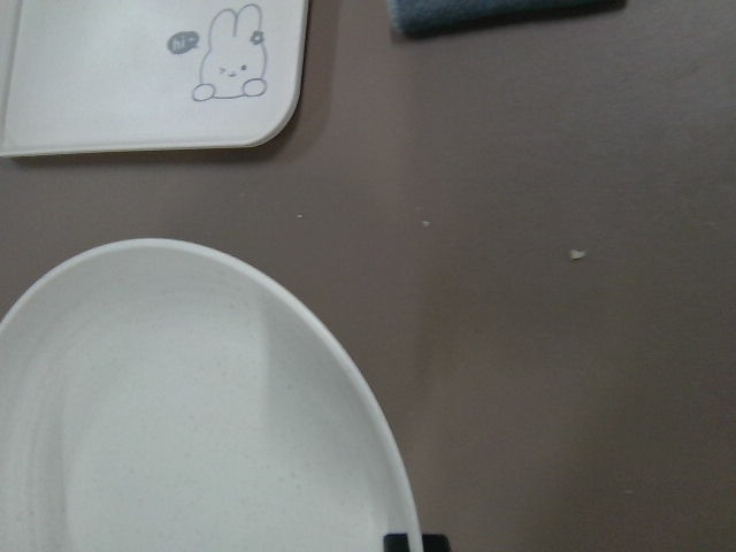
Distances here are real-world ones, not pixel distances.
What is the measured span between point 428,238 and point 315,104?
0.112 metres

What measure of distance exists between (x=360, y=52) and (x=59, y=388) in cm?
23.5

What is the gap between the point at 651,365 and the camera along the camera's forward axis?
23.7 centimetres

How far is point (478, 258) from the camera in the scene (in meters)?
0.273

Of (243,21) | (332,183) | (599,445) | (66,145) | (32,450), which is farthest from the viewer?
(66,145)

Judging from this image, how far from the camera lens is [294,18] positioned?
0.331 metres

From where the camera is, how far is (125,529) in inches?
8.14

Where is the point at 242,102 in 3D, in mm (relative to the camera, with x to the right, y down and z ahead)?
(-82, -110, 342)

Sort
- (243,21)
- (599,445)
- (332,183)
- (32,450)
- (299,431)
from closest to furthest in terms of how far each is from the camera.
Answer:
1. (299,431)
2. (32,450)
3. (599,445)
4. (332,183)
5. (243,21)

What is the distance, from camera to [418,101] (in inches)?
11.60

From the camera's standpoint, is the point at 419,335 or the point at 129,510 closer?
the point at 129,510

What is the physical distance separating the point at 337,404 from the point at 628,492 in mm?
145

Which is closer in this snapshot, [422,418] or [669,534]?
[669,534]

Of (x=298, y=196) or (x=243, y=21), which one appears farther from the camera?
(x=243, y=21)

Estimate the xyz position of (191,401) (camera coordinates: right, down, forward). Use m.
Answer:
(-0.067, 0.048, 0.200)

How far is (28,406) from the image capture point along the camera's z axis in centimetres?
21.6

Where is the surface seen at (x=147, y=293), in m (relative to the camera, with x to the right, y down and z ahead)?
(-0.084, 0.007, 0.202)

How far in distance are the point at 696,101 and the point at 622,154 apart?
3.7cm

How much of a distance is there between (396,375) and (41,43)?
1.322 ft

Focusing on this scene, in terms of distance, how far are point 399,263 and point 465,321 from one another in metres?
0.048

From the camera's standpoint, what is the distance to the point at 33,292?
0.203 m

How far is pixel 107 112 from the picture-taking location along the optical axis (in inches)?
15.46

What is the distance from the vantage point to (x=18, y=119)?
0.436m
